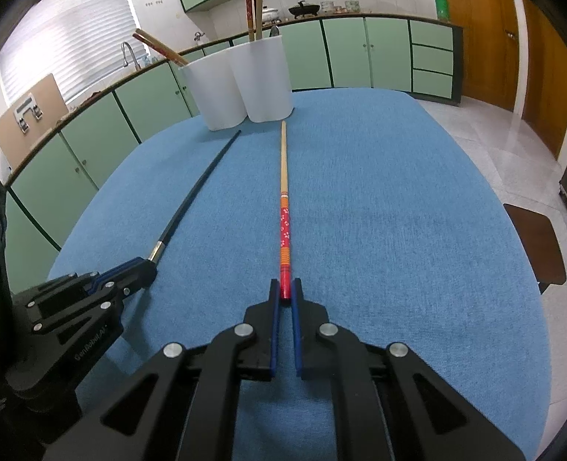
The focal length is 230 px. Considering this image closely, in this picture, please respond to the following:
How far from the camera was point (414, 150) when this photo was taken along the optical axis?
0.192 meters

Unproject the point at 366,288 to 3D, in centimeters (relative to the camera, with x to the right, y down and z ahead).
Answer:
(4.7, 3.3, 11.9)

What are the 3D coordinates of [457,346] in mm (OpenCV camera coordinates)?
(92, 62, 81)

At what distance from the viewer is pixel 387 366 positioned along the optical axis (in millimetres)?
58

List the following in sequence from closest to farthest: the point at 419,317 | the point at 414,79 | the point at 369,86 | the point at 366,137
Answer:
the point at 419,317 < the point at 366,137 < the point at 414,79 < the point at 369,86

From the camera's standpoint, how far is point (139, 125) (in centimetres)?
115.9

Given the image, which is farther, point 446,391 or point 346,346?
point 346,346

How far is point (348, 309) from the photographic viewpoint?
114mm

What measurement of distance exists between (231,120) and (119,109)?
1.306 meters

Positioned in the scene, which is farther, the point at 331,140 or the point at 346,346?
the point at 331,140

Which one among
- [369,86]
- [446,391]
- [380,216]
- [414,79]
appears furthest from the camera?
[369,86]

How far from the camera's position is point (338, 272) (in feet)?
0.427

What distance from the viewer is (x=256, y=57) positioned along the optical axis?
0.721ft

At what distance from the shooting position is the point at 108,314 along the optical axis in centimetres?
8.7

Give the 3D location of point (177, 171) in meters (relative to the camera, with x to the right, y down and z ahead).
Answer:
(-0.140, -0.078, 0.268)

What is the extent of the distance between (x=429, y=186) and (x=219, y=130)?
11.93 inches

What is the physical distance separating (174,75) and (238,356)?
6.037 feet

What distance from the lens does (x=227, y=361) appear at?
0.060m

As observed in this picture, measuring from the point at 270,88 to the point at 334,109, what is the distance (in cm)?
9.6

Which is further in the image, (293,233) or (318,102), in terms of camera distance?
(318,102)

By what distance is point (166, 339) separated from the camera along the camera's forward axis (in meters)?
0.123

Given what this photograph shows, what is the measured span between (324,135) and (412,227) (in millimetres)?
153

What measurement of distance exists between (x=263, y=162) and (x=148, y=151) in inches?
11.72
